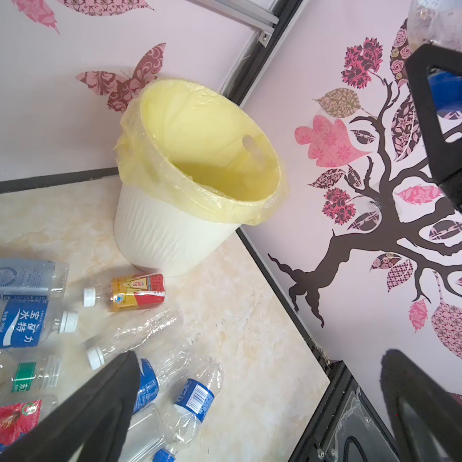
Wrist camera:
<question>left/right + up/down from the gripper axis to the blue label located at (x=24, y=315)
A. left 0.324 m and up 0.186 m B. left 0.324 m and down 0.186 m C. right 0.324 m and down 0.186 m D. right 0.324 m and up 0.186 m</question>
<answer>B.</answer>
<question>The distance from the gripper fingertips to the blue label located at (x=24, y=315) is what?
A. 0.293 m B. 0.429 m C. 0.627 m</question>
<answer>B.</answer>
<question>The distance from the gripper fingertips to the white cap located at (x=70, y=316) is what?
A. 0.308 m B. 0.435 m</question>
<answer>B.</answer>
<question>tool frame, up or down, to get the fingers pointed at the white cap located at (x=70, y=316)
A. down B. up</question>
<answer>A.</answer>
